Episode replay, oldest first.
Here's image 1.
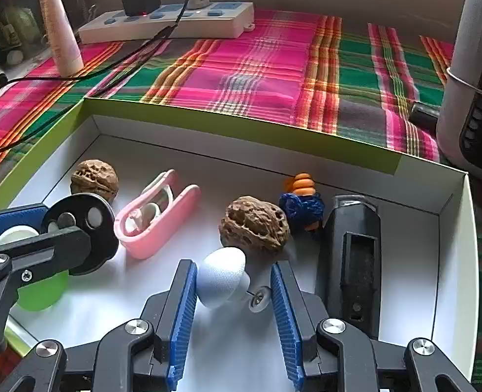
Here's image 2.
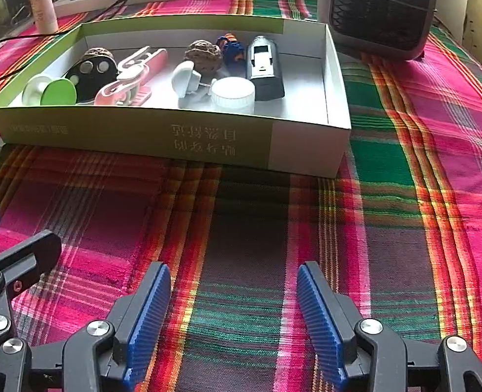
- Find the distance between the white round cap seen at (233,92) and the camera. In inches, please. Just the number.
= 6.9
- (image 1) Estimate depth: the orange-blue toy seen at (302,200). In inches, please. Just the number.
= 5.2
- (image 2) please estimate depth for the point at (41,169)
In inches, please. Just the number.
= 6.5
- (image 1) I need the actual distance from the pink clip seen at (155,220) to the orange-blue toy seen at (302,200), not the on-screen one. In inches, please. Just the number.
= 2.7
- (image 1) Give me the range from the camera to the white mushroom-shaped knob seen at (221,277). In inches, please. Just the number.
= 4.3
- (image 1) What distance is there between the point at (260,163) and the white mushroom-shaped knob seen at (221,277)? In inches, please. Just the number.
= 3.1
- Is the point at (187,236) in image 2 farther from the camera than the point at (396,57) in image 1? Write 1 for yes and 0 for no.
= 0
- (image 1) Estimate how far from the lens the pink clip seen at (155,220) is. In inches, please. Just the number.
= 5.5
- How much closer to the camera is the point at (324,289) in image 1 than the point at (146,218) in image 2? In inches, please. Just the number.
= 1.1
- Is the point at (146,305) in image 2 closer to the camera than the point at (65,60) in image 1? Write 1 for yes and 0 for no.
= 1
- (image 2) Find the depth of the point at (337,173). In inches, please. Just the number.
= 6.4
